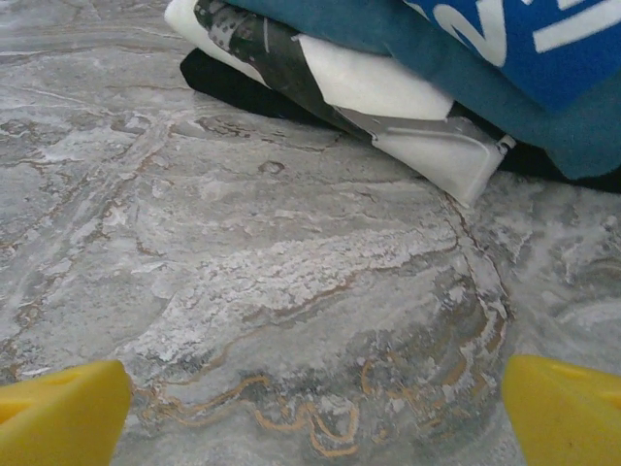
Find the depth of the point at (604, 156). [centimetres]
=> 15.7 cm.
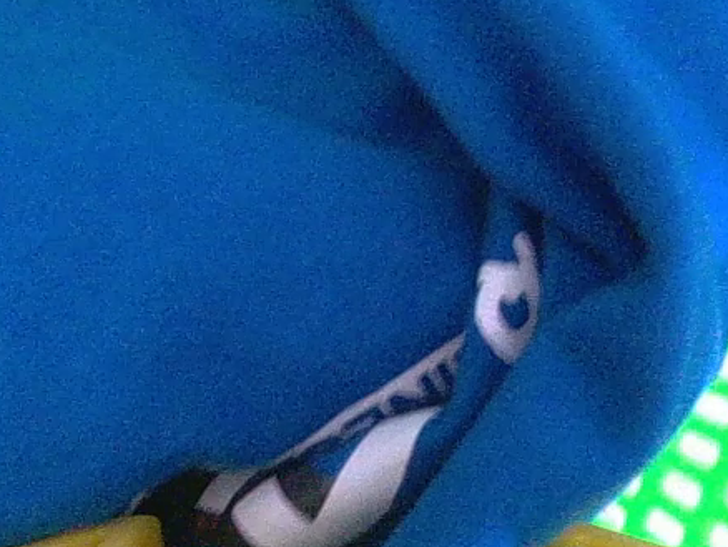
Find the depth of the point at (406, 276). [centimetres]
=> 9.3 cm.
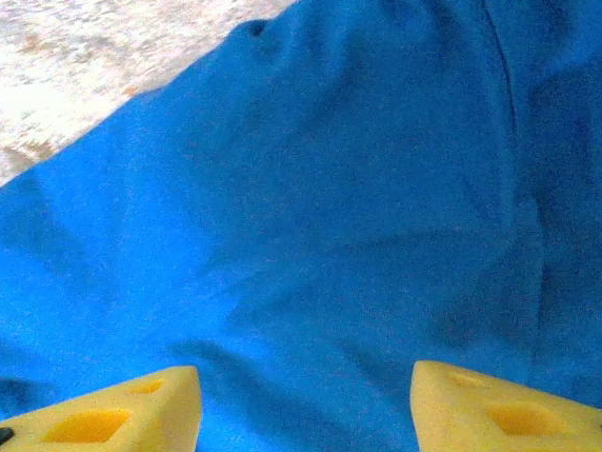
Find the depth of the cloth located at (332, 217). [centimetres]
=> 10.9 cm.
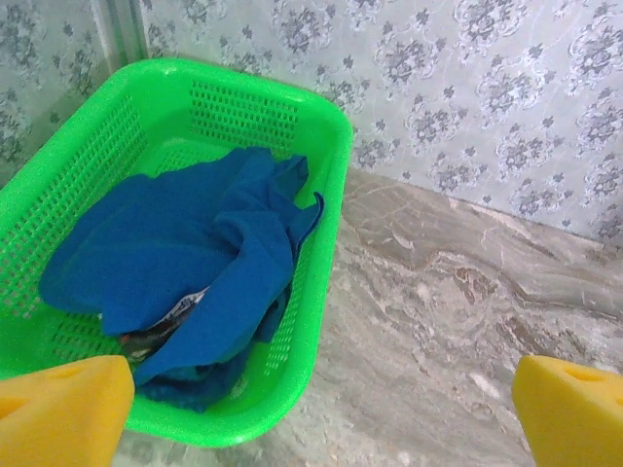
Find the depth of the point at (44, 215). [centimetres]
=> 32.8 cm.
